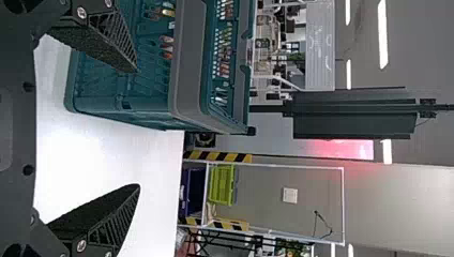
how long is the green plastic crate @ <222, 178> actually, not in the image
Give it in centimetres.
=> 31.3
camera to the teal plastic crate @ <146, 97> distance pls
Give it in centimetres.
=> 33.7
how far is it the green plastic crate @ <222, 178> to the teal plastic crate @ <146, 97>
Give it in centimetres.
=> 174.1
